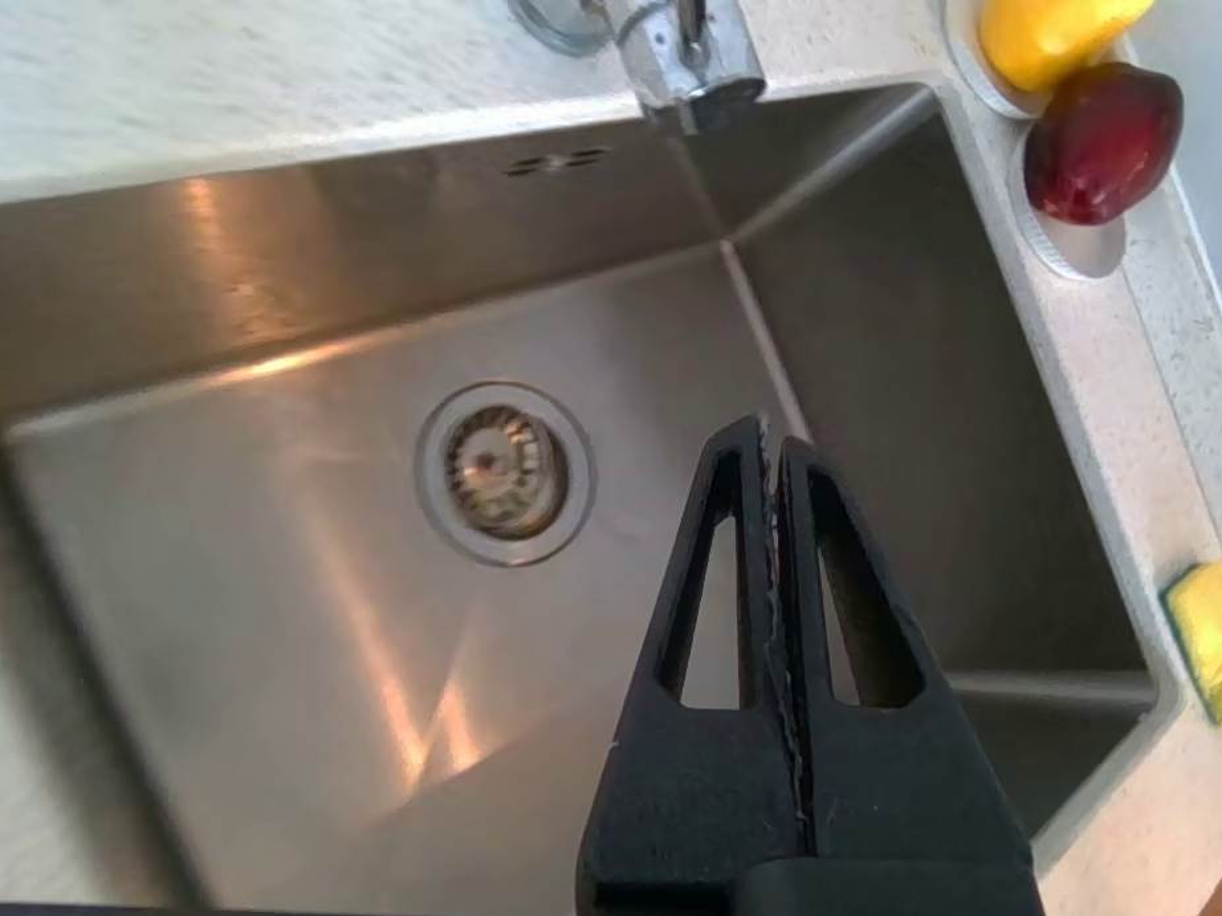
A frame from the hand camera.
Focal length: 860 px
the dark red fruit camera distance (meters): 0.476
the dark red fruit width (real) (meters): 0.077
